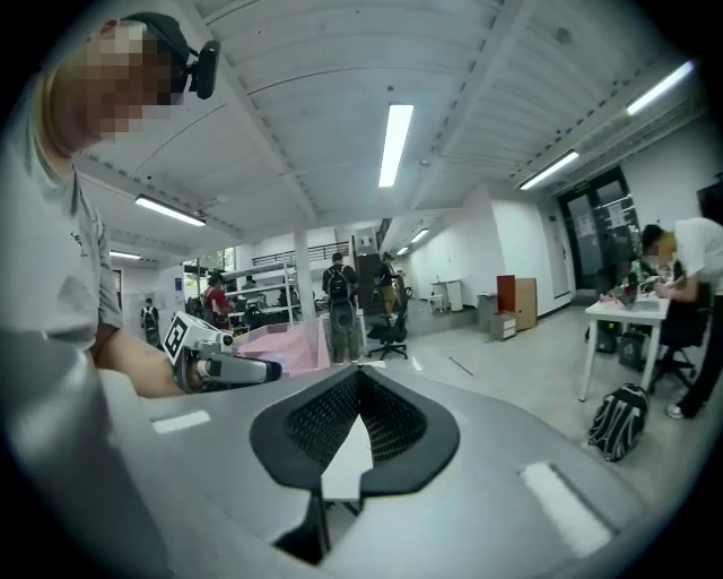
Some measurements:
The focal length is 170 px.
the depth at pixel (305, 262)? 3.447 m
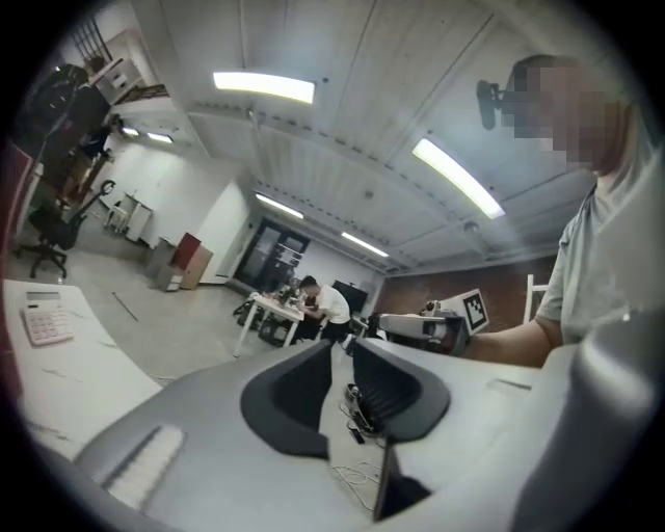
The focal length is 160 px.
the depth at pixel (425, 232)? 2.767 m
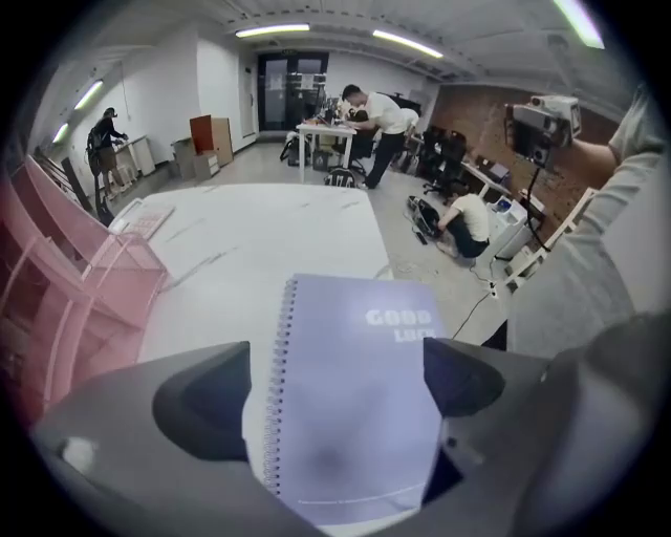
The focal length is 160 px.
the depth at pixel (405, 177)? 2.826 m
